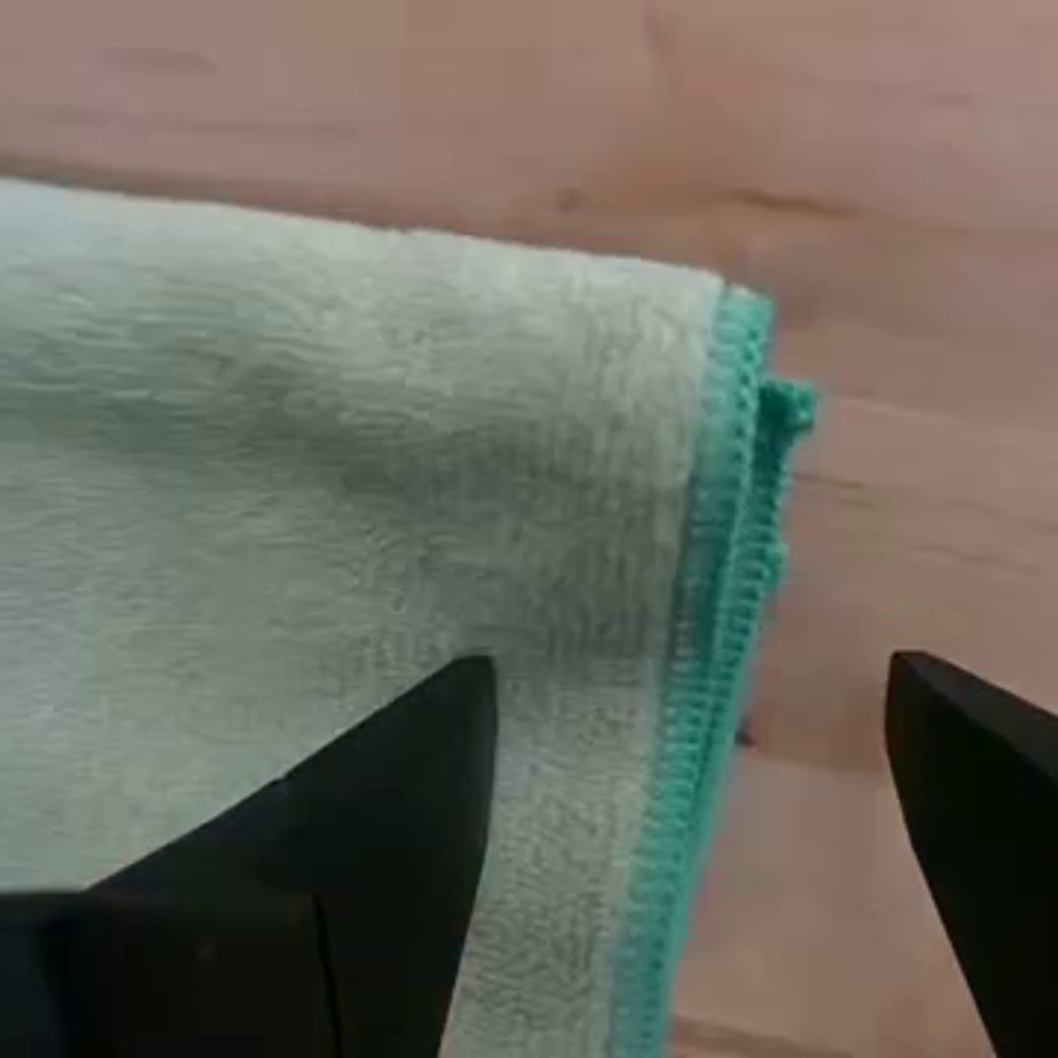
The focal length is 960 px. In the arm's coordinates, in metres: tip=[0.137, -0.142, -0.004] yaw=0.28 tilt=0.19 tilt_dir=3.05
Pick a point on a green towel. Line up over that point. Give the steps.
Green towel: at (133, 465)
Spot straight below the gripper: (702, 691)
Error right in the image ≈ -0.067 m
Error up in the image ≈ 0.023 m
Image right, in the arm's axes = (cos(yaw), sin(yaw)) = (cos(0.28), sin(0.28)) = (0.961, 0.276)
Image up, in the arm's axes = (-sin(yaw), cos(yaw)) = (-0.276, 0.961)
Move = error right × image right + error up × image up = -0.067 × (0.961, 0.276) + 0.023 × (-0.276, 0.961) = (-0.071, 0.004) m
Target = tip + move = (0.137, -0.142) + (-0.071, 0.004) = (0.066, -0.138) m
Distance to move = √((-0.071)² + 0.004²) = 0.071 m
Lined up already (within 0.02 m)? 0.071 ≥ 0.02, so no
